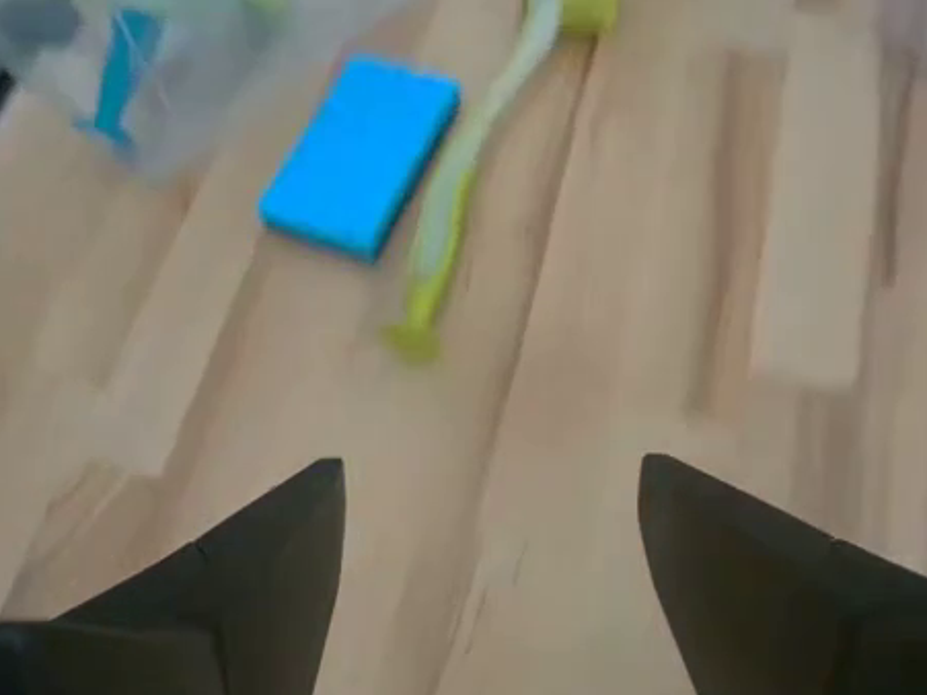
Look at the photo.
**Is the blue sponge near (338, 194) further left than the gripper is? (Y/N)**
Y

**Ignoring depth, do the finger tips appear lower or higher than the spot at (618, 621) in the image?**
higher

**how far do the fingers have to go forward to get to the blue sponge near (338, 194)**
roughly 23.0 cm

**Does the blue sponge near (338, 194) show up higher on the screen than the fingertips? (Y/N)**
Y

